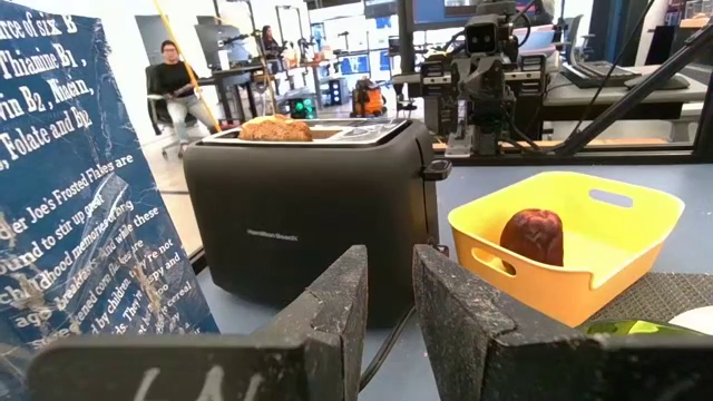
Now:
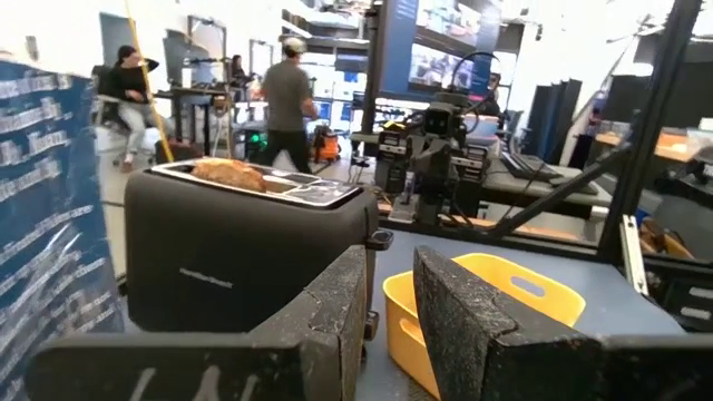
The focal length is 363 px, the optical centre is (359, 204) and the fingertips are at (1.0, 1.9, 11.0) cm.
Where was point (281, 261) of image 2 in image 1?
[339, 205]
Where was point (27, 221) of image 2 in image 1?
[70, 169]
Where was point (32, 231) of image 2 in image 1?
[79, 179]
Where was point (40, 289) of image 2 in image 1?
[101, 235]
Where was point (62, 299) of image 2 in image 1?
[127, 246]
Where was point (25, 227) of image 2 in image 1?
[69, 176]
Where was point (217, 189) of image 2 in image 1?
[265, 147]
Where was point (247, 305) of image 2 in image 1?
[315, 255]
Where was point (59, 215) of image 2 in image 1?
[103, 166]
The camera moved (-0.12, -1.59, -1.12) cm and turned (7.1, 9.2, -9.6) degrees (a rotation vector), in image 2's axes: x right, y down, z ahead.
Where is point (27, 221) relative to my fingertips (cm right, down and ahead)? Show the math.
In image 1: (70, 169)
Lens distortion: small
With the camera's turn undone = (70, 169) rotated by (-7.1, -9.2, 9.6) degrees = (-27, 152)
Shift in y = 152 − 221 = -69 px
Pixels from centre = 152 − 204 = -52 px
Depth = (focal length × move down − pixels from centre × move ahead) / shift = (363 × (-1.59) − (-52) × (-1.12)) / (-69) = (-577.17 − 58.24) / (-69) = -635.41 / (-69) = 9.2 cm
Right of the camera ≈ -8.6 cm
Down from the camera ≈ 0.4 cm
From the fingertips = (right, down, depth) − fingertips = (-8.6, 0.4, 9.2) − (1.0, 1.9, 11.0) = (-9.6, -1.5, -1.8) cm
Between the fingers? no
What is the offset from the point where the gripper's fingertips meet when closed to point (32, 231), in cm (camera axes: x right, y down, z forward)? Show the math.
In image 1: (79, 179)
Lens distortion: small
With the camera's turn undone = (79, 179) rotated by (-7.1, -9.2, 9.6) degrees = (-18, 165)
Shift in y = 165 − 231 = -66 px
Pixels from centre = 165 − 204 = -39 px
Depth = (focal length × move down − pixels from centre × move ahead) / shift = (363 × (-1.59) − (-39) × (-1.12)) / (-66) = (-577.17 − 43.68) / (-66) = -620.85 / (-66) = 9.4 cm
Right of the camera = (x − centre x) × depth / focal length = (32 − 359) × 9.4 / 363 = -8.5 cm
Down from the camera = (y − centre y) × depth / focal length = (231 − 204) × 9.4 / 363 = 0.7 cm
From the fingertips = (right, down, depth) − fingertips = (-8.5, 0.7, 9.4) − (1.0, 1.9, 11.0) = (-9.5, -1.2, -1.6) cm
Between the fingers? no
